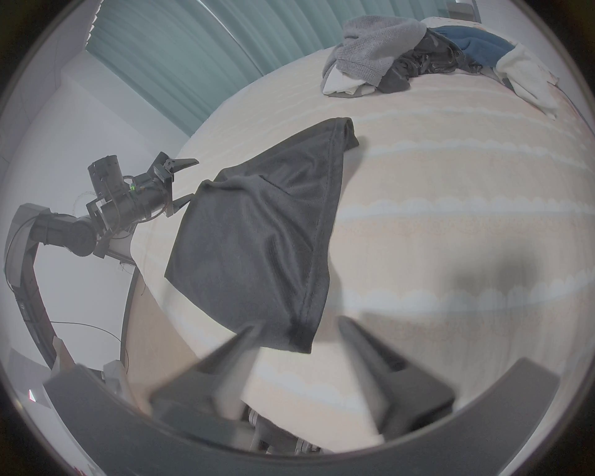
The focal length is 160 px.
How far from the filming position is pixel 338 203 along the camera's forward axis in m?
0.154

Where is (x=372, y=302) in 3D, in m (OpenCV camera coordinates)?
(0.055, 0.047, 0.107)

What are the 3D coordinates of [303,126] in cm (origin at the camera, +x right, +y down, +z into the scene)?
(1.1, -19.1, 24.2)

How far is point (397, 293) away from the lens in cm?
10.1

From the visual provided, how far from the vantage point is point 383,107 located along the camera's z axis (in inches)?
6.93

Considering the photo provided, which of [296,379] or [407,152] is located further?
[407,152]

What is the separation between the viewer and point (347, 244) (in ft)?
0.439

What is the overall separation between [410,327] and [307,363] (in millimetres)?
82

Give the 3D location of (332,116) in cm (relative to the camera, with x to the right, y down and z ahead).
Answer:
(5.7, -19.8, 21.9)

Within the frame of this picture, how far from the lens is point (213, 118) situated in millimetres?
838

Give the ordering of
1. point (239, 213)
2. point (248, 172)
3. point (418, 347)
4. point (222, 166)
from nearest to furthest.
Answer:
point (418, 347), point (239, 213), point (248, 172), point (222, 166)

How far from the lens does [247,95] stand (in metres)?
0.672

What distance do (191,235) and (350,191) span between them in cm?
27.9

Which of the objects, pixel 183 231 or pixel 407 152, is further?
pixel 183 231

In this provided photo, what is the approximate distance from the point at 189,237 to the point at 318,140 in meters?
0.273

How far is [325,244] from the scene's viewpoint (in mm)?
141

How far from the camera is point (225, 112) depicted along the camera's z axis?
704 mm

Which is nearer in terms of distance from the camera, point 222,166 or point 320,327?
point 320,327

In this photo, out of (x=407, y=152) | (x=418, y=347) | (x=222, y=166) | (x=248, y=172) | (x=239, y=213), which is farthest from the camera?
(x=222, y=166)

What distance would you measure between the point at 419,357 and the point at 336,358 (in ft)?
0.194

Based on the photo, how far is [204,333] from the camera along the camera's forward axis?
0.175 metres

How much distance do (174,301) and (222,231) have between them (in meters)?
0.165

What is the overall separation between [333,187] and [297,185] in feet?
0.157
